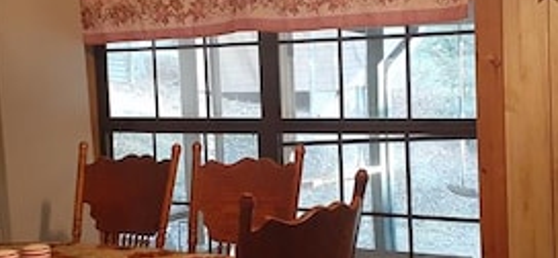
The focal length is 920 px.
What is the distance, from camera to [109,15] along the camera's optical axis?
11.1ft

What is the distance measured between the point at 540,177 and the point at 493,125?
0.63ft

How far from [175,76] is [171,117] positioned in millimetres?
158

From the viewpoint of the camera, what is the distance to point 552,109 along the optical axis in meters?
2.53

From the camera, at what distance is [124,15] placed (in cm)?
334

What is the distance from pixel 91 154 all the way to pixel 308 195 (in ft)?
3.02

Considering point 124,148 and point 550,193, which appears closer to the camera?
point 550,193

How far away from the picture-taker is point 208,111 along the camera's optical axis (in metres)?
3.45

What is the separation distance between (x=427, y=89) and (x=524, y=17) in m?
0.49

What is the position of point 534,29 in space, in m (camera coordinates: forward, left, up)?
(2.54, -0.70, 0.27)

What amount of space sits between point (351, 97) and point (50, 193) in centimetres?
118

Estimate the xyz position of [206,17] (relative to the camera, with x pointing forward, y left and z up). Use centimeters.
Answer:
(314, 25, 38)

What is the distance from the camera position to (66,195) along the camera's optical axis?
345cm

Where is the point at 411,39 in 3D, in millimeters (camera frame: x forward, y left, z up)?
(2991, -425, 287)

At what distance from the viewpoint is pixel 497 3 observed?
8.50 ft

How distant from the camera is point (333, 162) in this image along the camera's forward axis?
3196 mm

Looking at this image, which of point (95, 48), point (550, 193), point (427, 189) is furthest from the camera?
point (95, 48)

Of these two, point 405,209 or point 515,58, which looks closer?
point 515,58

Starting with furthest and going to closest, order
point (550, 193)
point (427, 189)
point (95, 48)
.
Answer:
point (95, 48)
point (427, 189)
point (550, 193)

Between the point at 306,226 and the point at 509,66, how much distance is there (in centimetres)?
111

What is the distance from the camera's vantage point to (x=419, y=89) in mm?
2986

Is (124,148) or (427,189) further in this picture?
(124,148)

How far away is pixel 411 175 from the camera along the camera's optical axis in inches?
120
